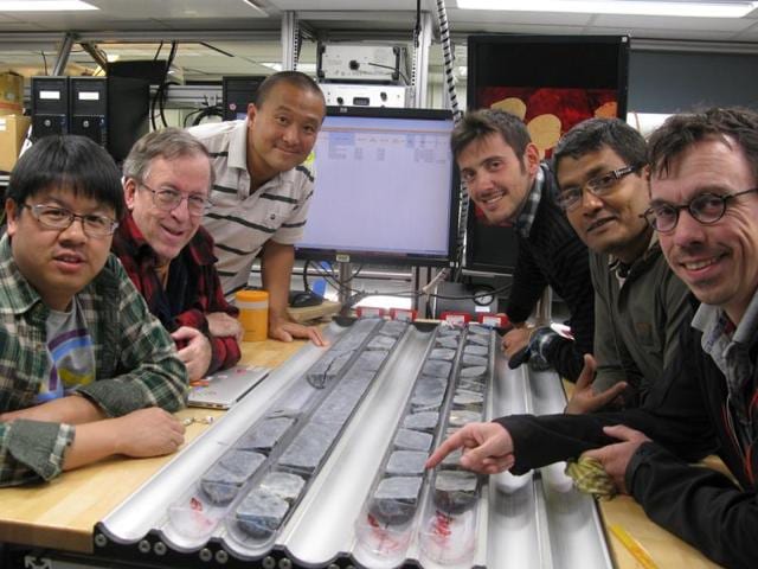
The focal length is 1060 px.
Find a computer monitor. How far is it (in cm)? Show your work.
Pixel: (383, 189)
Edge pixels: (365, 261), (402, 109)
Apparent span = sqrt((402 - 365)^2 + (261 - 109)^2) = 156 px
Actual span: about 36.0 cm
Distance from the camera = focal length * actual span / apparent span = 1060 * 36.0 / 156 = 244.6 cm
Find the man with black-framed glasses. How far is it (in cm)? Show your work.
Pixel: (620, 261)
Edge pixels: (598, 119), (638, 403)
Apparent span = sqrt((638 - 598)^2 + (403 - 119)^2) = 287 px
Actual span: about 49.5 cm
Distance from the camera = focal length * actual span / apparent span = 1060 * 49.5 / 287 = 182.8 cm
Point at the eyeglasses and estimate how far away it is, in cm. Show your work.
Pixel: (69, 217)
Edge pixels: (21, 206), (115, 229)
Apparent span = sqrt((115 - 21)^2 + (229 - 206)^2) = 97 px
Actual span: about 14.3 cm
Distance from the camera = focal length * actual span / apparent span = 1060 * 14.3 / 97 = 156.3 cm
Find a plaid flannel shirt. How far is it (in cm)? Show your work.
Pixel: (180, 287)
Edge pixels: (122, 221), (239, 356)
Apparent span = sqrt((239 - 122)^2 + (356 - 221)^2) = 179 px
Actual span: about 34.3 cm
Distance from the camera = focal length * actual span / apparent span = 1060 * 34.3 / 179 = 203.1 cm
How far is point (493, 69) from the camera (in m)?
2.45
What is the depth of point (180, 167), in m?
1.87
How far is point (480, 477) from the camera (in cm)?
152.8
